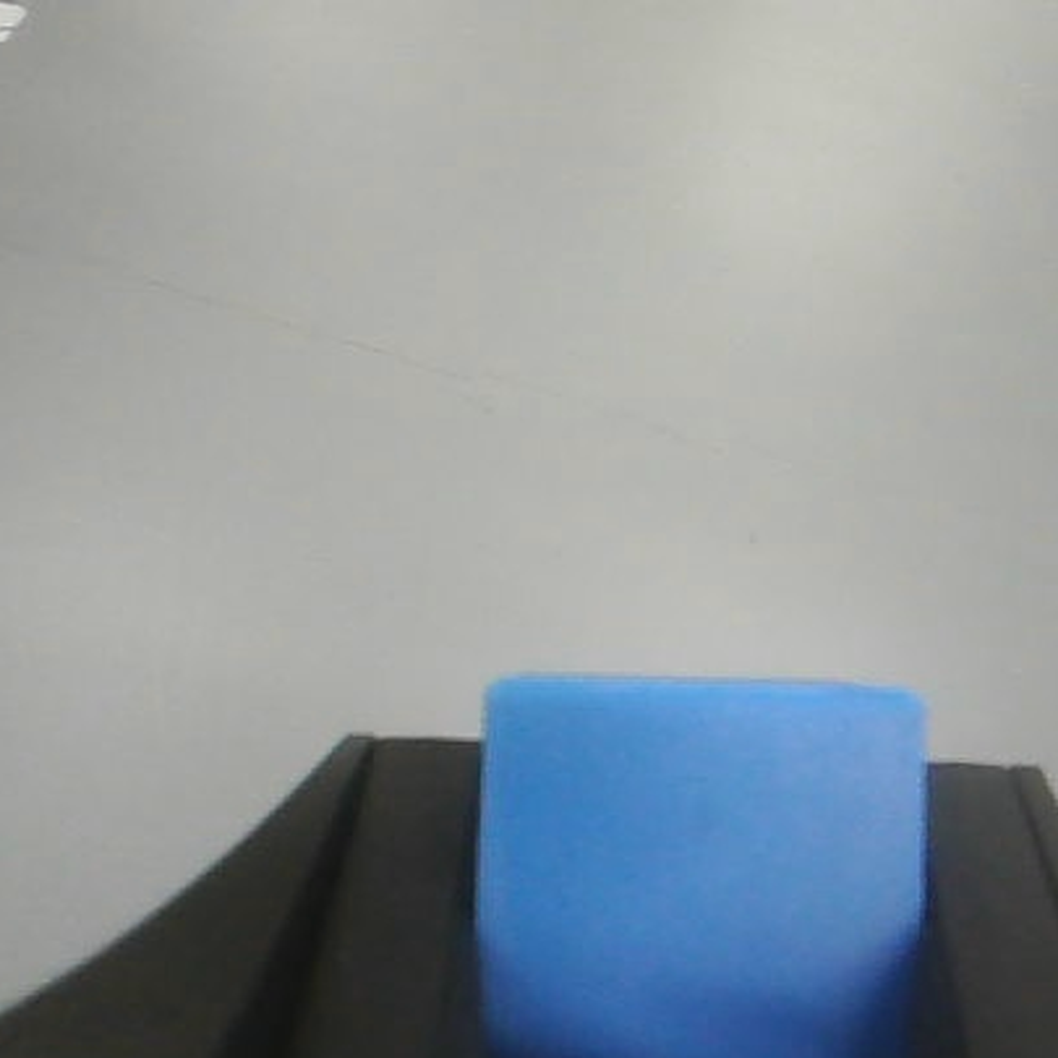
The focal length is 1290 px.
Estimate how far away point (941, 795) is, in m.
0.105
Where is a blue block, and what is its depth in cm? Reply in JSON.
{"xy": [704, 899], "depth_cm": 9.8}
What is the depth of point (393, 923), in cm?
9.0
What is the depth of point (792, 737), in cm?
9.9
